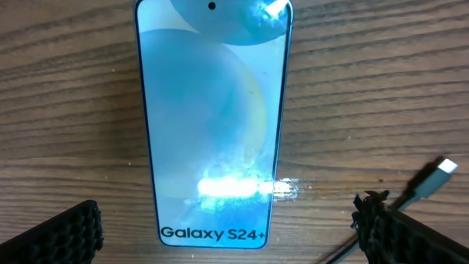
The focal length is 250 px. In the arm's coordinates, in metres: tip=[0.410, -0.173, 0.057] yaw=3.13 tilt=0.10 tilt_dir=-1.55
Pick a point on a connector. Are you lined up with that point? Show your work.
Connector: at (444, 169)
Spot straight below the gripper: (221, 152)
Gap right in the picture ≈ 0.135 m
Gap up in the picture ≈ -0.010 m
Picture right, in the arm's axes = (cos(yaw), sin(yaw)) = (cos(3.13), sin(3.13)) = (-1.000, 0.012)
Picture up, in the arm's axes = (-sin(yaw), cos(yaw)) = (-0.012, -1.000)
Move = gap right * picture right + gap up * picture up = 0.135 * (-1.000, 0.012) + (-0.010) * (-0.012, -1.000) = (-0.135, 0.012) m
New position = tip + move = (0.410, -0.173) + (-0.135, 0.012) = (0.275, -0.161) m
Distance to move = sqrt((-0.135)^2 + 0.012^2) = 0.136 m
Lined up (within 0.02 m)? 0.136 >= 0.02, so no
